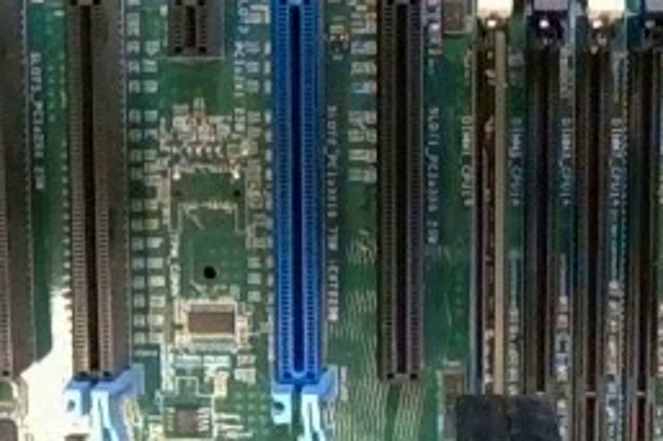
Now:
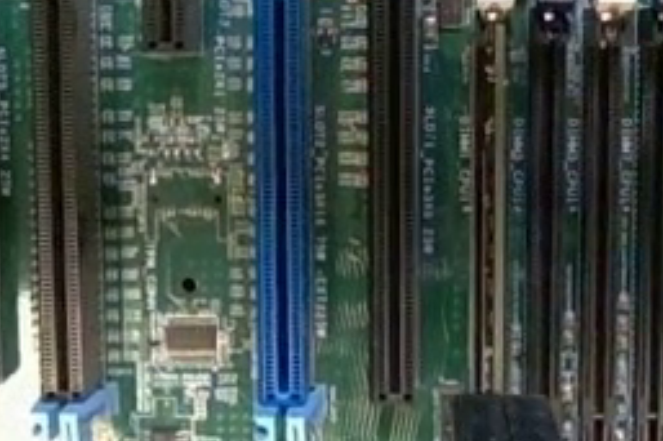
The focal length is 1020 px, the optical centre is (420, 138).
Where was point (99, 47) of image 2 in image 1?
[127, 52]
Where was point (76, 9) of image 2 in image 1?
[106, 16]
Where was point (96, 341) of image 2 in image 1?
[124, 325]
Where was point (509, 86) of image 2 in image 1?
[508, 88]
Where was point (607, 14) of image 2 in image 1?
[598, 21]
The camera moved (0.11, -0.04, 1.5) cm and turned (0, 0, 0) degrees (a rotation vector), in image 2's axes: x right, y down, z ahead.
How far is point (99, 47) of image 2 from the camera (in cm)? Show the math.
Same point in image 1: (127, 52)
Lens distortion: small
With the camera's turn undone = (127, 52) rotated by (0, 0, 0) degrees = (127, 52)
Shift in x = 127 - 99 = 28 px
Pixels from centre = 127 - 420 = -293 px
Depth = (focal length * move right - pixels from centre * move ahead) / shift = (1020 * 0.11 - (-293) * 1.5) / 28 = (112.2 - (-439.5)) / 28 = 551.7 / 28 = 19.7 cm
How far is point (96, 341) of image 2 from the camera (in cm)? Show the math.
Same point in image 1: (124, 325)
Lens distortion: small
With the camera's turn undone = (124, 325) rotated by (0, 0, 0) degrees = (124, 325)
Shift in x = 124 - 96 = 28 px
Pixels from centre = 124 - 420 = -296 px
Depth = (focal length * move right - pixels from centre * move ahead) / shift = (1020 * 0.11 - (-296) * 1.5) / 28 = (112.2 - (-444)) / 28 = 556.2 / 28 = 19.9 cm
